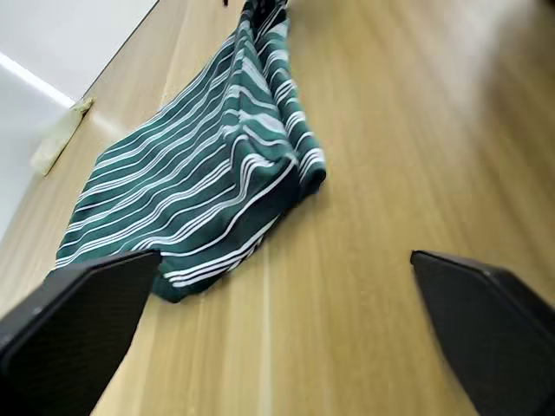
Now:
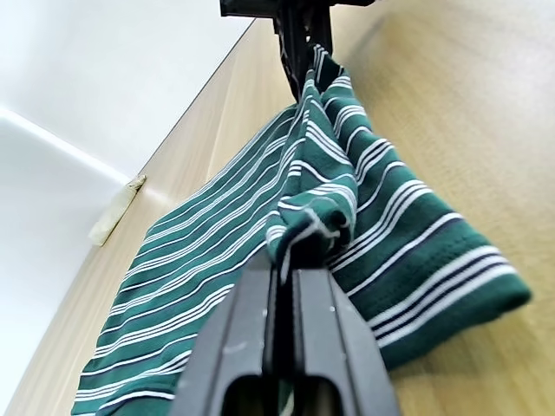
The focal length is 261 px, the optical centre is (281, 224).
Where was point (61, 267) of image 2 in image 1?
[4, 193]
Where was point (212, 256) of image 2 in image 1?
[161, 176]
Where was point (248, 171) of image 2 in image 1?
[196, 103]
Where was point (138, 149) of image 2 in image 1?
[81, 69]
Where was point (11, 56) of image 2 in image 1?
out of view
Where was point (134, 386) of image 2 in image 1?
hidden
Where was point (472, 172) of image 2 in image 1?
[338, 121]
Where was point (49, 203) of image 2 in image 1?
out of view
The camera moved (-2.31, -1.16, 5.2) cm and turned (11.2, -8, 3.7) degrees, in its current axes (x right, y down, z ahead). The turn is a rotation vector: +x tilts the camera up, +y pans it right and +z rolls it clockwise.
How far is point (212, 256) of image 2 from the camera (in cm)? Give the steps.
Match in image 1: (161, 176)
Lens distortion: small
Without the rotation = (161, 176) rotated by (-11.2, 8, -3.7) degrees = (203, 235)
Disparity in y = 235 - 256 = -21 px
Pixels from centre = 235 - 224 = 11 px
Depth = (focal length * move down - pixels from centre * move ahead) / disparity = (261 * (-1.16) - 11 * 5.2) / (-21) = (-302.76 - 57.2) / (-21) = -359.96 / (-21) = 17.1 cm
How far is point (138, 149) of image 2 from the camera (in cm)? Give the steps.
Match in image 1: (81, 69)
Lens distortion: small
Without the rotation = (81, 69) rotated by (-11.2, 8, -3.7) degrees = (140, 151)
Disparity in x = 140 - 138 = 2 px, too small to triangulate
Depth ~ 89.4 cm
